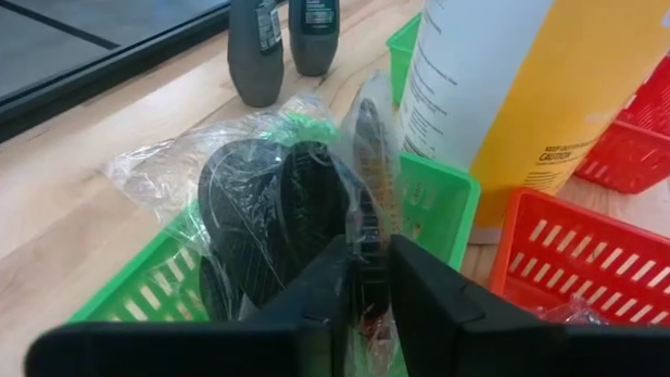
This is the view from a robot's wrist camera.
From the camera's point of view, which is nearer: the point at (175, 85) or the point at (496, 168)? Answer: The point at (496, 168)
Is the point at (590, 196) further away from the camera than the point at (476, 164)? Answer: Yes
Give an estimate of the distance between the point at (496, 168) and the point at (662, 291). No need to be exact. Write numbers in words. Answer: Four inches
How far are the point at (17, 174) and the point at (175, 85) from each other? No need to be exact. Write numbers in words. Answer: Five inches
